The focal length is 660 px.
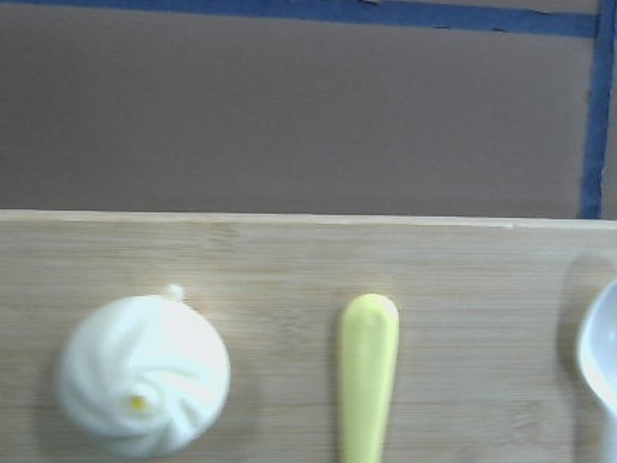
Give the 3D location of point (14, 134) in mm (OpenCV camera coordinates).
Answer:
(-114, -38, 248)

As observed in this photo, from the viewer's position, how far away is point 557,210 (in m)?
0.29

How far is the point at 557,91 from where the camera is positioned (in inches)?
11.15

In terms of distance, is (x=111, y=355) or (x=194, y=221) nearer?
(x=111, y=355)

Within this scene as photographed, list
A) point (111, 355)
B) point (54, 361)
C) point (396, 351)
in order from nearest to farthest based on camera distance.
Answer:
point (111, 355)
point (54, 361)
point (396, 351)

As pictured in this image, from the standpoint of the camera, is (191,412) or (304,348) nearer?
(191,412)

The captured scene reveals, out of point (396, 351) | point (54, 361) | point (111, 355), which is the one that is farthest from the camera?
point (396, 351)

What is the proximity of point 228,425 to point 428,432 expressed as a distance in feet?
0.26

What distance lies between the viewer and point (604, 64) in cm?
28.5

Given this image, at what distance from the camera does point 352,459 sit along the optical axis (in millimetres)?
262

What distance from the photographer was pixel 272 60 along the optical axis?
0.26 metres

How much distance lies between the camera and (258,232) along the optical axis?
0.25m

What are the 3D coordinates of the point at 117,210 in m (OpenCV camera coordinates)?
(-0.076, -0.008, 0.258)

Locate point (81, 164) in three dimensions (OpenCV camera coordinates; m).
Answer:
(-0.089, -0.026, 0.254)

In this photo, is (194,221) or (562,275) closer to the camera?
(194,221)

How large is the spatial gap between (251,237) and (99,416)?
84 mm

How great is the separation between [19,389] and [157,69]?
13.4cm

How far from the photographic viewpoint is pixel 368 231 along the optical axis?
260 mm

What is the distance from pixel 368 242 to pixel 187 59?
0.10m

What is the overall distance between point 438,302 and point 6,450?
0.18m

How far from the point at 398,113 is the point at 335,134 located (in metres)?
0.03

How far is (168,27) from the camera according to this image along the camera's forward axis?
9.98 inches

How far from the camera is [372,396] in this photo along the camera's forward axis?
0.847 feet
